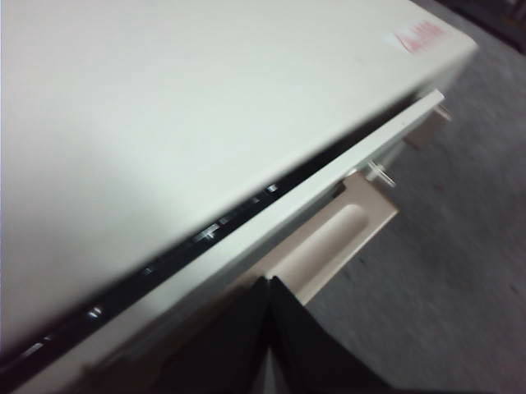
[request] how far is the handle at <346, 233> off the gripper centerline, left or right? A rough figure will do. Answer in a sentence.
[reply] The left-right offset of the handle at <346, 233> with respect to the end effector is 3cm to the right.
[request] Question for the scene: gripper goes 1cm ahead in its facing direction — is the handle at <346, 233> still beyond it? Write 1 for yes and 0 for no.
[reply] 1
